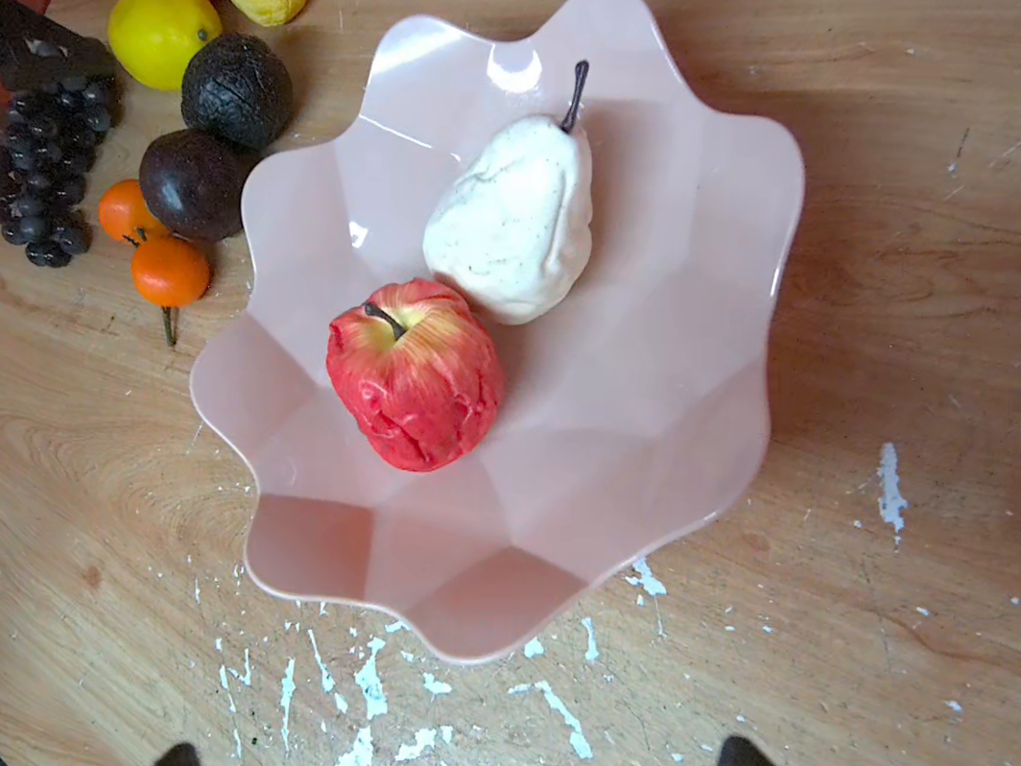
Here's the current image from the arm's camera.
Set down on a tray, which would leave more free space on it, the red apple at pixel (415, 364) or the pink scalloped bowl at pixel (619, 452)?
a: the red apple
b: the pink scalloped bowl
a
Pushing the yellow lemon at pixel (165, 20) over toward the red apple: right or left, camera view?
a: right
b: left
a
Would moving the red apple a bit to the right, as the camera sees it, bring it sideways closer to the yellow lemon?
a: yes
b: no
b
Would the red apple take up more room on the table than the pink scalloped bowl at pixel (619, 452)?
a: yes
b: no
b
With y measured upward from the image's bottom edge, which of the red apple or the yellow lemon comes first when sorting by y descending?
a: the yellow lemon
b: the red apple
a
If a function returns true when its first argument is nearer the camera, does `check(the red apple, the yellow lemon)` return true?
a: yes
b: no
a
